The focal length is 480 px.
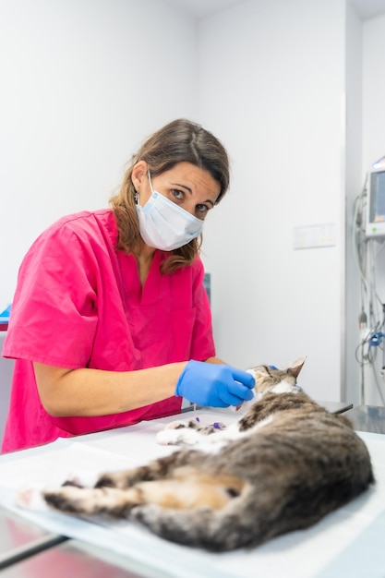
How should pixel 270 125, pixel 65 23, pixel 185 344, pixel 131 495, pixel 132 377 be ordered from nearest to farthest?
pixel 131 495, pixel 132 377, pixel 185 344, pixel 65 23, pixel 270 125

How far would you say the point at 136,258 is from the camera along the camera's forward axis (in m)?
1.44

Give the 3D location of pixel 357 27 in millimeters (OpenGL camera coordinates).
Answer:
(953, 1509, -2752)

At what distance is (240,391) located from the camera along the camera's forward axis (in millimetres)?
1167

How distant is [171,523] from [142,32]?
290 cm

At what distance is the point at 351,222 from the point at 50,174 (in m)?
1.63

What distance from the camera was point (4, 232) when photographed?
82.7 inches

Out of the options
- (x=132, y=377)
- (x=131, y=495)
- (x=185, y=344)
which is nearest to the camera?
(x=131, y=495)

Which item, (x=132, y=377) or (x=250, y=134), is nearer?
(x=132, y=377)

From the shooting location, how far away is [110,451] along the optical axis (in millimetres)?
985

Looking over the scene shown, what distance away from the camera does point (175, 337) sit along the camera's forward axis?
1.56 m

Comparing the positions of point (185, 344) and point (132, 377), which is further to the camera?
point (185, 344)

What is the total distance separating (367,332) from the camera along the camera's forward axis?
8.79 feet

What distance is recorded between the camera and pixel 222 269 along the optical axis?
310 centimetres

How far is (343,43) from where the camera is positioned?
2590mm

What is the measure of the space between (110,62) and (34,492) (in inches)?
98.0

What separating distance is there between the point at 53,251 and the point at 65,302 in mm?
144

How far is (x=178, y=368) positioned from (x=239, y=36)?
8.57 feet

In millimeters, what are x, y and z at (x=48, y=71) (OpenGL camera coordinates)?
(-693, 1046, -2297)

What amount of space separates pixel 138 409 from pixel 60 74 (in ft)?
5.87

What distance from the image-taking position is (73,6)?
2414mm

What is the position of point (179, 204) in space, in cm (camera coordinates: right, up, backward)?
(-4, 24, -138)
